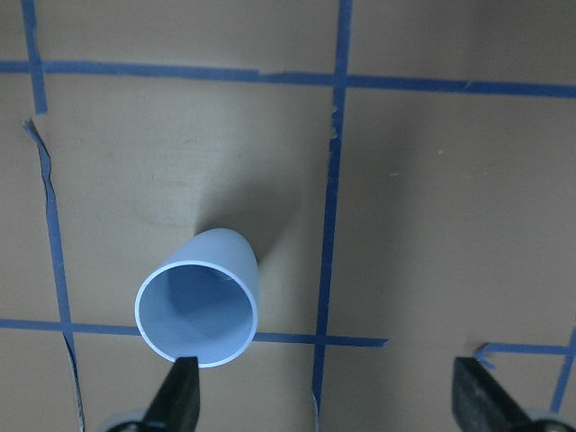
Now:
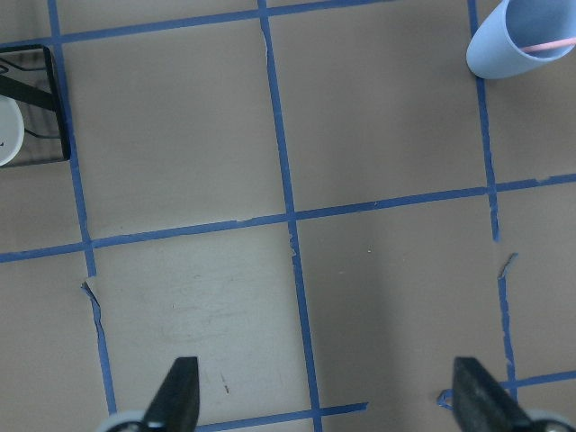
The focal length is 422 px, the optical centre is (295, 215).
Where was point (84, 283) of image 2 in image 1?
[28, 122]
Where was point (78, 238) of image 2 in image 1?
[23, 53]
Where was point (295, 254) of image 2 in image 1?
[336, 136]
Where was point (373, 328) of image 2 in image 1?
[415, 255]
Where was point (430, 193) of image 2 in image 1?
[553, 84]
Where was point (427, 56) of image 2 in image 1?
out of view
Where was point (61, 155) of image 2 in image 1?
out of view
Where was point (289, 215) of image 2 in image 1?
[337, 78]
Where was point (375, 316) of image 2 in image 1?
[423, 240]
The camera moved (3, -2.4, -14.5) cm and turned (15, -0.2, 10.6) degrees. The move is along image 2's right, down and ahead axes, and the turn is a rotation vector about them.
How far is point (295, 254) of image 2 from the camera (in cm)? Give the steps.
Same point in image 1: (336, 136)
Lens distortion: small
Corrected for the turn = (336, 136) rotated by (-15, 0.2, -10.6) degrees = (332, 241)
Parallax in x = 332 - 295 = 37 px
Pixels from centre = 332 - 295 = 37 px
Depth = (focal length × move right - pixels from centre × move ahead) / parallax = (422 × 3 - 37 × (-14.5)) / 37 = (1266 - (-536.5)) / 37 = 1802.5 / 37 = 48.7 cm
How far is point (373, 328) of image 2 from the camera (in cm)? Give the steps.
Same point in image 1: (415, 255)
Lens distortion: small
Corrected for the turn = (415, 255) rotated by (-15, 0.2, -10.6) degrees = (439, 346)
Parallax in x = 439 - 373 = 66 px
Pixels from centre = 439 - 295 = 144 px
Depth = (focal length × move right - pixels from centre × move ahead) / parallax = (422 × 3 - 144 × (-14.5)) / 66 = (1266 - (-2088)) / 66 = 3354 / 66 = 50.8 cm
